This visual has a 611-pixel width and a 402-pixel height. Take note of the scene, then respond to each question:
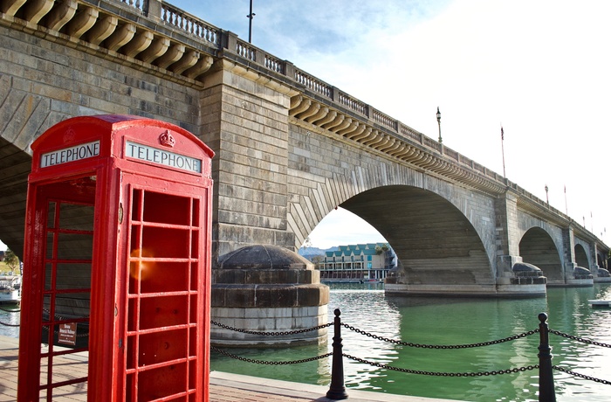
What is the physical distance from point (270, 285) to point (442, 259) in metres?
27.8

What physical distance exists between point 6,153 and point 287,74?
829 cm

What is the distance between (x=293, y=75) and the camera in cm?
1627

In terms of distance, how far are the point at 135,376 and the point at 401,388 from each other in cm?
645

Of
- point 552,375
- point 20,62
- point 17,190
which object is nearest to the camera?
point 552,375

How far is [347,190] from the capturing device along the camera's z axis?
20297 millimetres

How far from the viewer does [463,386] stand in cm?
909

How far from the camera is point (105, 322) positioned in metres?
3.25

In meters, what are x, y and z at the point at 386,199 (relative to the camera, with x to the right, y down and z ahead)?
(4.87, -0.08, 30.45)

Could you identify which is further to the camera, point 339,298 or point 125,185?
point 339,298

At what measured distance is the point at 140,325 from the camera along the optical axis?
399 centimetres

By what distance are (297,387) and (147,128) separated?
3.96m

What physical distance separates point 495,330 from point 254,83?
40.1 feet

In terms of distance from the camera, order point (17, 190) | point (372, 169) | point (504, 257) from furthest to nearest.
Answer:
1. point (504, 257)
2. point (372, 169)
3. point (17, 190)

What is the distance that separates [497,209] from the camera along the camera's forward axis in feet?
121

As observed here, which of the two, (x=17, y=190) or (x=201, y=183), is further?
(x=17, y=190)

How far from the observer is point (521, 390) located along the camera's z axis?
8.89 m

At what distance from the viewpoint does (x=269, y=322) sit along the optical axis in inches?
477

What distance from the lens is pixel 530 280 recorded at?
35062mm

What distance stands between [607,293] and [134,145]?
165ft

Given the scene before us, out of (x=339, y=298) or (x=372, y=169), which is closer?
(x=372, y=169)

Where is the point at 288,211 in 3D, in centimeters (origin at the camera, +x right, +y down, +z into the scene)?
(-56, 36, 1647)

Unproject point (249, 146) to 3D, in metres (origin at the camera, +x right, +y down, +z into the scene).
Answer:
(-1.59, -1.54, 14.22)
